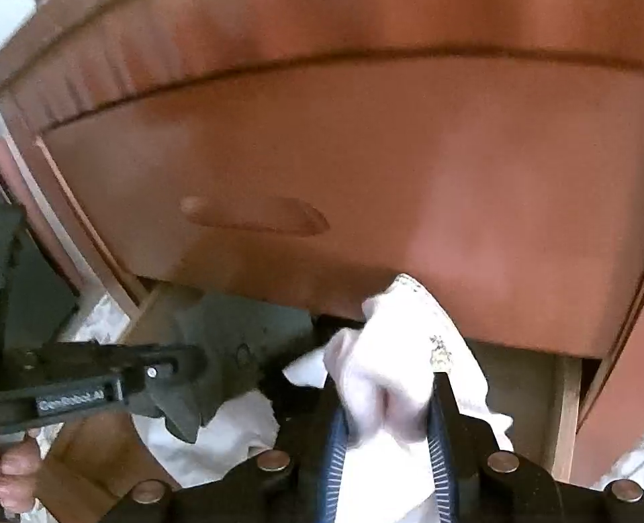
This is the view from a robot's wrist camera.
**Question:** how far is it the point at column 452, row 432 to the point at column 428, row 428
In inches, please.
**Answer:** 0.7 inches

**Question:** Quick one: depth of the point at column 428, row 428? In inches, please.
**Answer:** 4.0 inches

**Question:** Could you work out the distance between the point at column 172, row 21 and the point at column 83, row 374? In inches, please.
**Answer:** 6.7 inches

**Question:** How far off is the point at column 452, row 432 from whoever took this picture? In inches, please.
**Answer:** 3.3 inches

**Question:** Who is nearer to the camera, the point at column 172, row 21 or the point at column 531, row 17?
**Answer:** the point at column 531, row 17

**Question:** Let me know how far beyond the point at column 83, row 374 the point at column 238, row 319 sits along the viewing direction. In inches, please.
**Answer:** 3.8 inches

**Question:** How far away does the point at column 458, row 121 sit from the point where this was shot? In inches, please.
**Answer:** 4.9 inches

